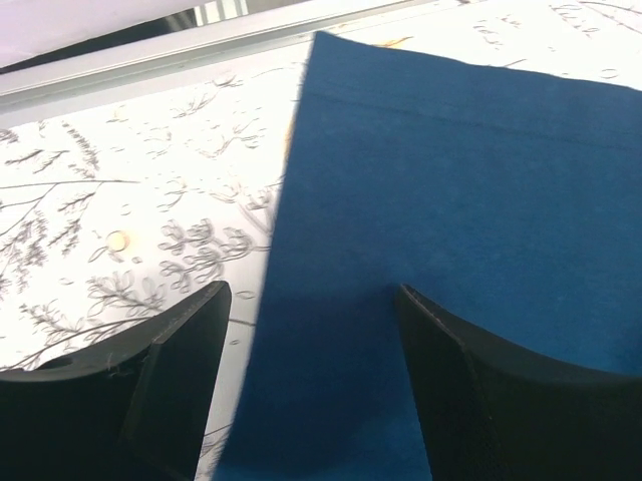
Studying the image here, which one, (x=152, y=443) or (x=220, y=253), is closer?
(x=152, y=443)

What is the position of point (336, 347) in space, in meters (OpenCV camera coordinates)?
(0.009, 0.040, 0.153)

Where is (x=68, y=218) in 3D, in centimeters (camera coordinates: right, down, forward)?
(-10.3, -1.1, 16.5)

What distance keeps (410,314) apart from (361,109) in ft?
0.28

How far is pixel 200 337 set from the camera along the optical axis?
11.5cm

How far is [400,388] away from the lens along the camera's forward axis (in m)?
0.15

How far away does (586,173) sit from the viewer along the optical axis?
0.15 meters

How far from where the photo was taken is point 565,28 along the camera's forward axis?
0.509 ft

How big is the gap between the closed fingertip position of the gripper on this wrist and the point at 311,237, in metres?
0.02

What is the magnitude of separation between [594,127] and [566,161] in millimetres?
17

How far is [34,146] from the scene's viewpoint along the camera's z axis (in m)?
0.17

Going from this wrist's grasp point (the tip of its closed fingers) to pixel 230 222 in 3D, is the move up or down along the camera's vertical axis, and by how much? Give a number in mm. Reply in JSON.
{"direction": "up", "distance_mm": 27}

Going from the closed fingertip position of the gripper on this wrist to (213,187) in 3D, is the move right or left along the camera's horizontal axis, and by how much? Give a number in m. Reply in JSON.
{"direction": "left", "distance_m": 0.040}

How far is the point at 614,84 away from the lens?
15.2 centimetres

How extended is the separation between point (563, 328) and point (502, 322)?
2.3 centimetres

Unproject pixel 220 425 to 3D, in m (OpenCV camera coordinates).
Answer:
(-0.037, 0.073, 0.157)

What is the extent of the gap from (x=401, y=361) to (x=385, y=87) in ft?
0.36

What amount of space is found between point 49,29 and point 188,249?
0.12 metres

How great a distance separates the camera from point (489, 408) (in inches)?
2.72

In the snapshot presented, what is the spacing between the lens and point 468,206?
152 mm

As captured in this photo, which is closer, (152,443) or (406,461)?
(152,443)

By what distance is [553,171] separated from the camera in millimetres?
151

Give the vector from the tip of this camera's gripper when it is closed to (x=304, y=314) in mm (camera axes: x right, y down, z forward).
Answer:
(-2, 10, 6)

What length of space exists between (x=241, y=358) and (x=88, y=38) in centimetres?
16.0
